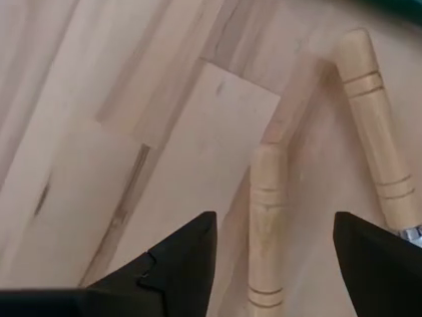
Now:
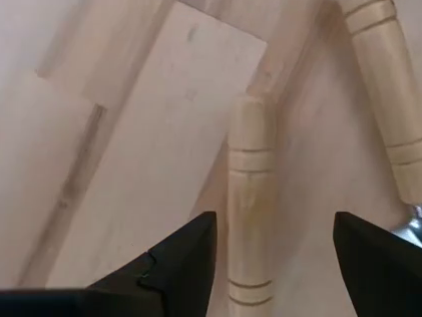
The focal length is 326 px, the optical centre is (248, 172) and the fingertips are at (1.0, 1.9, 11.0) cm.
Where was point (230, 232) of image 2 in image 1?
[251, 250]
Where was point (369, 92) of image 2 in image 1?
[362, 142]
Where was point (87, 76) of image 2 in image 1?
[135, 122]
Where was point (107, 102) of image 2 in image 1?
[151, 142]
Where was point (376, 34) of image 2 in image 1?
[367, 99]
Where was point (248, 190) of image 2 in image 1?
[265, 219]
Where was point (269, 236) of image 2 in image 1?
[281, 254]
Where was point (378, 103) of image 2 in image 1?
[369, 151]
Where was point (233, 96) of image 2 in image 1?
[252, 140]
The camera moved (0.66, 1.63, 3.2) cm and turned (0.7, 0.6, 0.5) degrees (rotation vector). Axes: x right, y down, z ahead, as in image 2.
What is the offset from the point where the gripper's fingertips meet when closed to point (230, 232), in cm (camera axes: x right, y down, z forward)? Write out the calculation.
Match in image 1: (251, 250)
Lens distortion: small
Corrected for the turn = (251, 250) rotated by (-0.7, -0.6, -0.5) degrees = (248, 254)
Parallax in y = 254 - 232 = 22 px
Pixels from centre = 254 - 172 = 82 px
Depth = (focal length * move down - pixels from centre * move ahead) / parallax = (326 * 1.63 - 82 * 3.2) / 22 = (531.38 - 262.4) / 22 = 268.98 / 22 = 12.2 cm
Right of the camera = (x - centre x) * depth / focal length = (230 - 248) * 12.2 / 326 = -0.7 cm
Down from the camera = (y - centre y) * depth / focal length = (232 - 172) * 12.2 / 326 = 2.2 cm
From the fingertips = (right, down, depth) - fingertips = (-0.7, 2.2, 12.2) - (1.0, 1.9, 11.0) = (-1.7, 0.3, 1.2) cm
Would the fingertips close on that exact spot? maybe
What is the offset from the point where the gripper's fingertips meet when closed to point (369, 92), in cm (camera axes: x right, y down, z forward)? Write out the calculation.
Match in image 1: (362, 142)
Lens distortion: small
Corrected for the turn = (362, 142) rotated by (-0.7, -0.6, -0.5) degrees = (358, 145)
Parallax in y = 145 - 92 = 53 px
Pixels from centre = 145 - 172 = -27 px
Depth = (focal length * move down - pixels from centre * move ahead) / parallax = (326 * 1.63 - (-27) * 3.2) / 53 = (531.38 - (-86.4)) / 53 = 617.78 / 53 = 11.7 cm
Right of the camera = (x - centre x) * depth / focal length = (369 - 248) * 11.7 / 326 = 4.3 cm
Down from the camera = (y - centre y) * depth / focal length = (92 - 172) * 11.7 / 326 = -2.9 cm
From the fingertips = (right, down, depth) - fingertips = (4.3, -2.9, 11.7) - (1.0, 1.9, 11.0) = (3.3, -4.8, 0.7) cm
Would the fingertips close on that exact spot? no
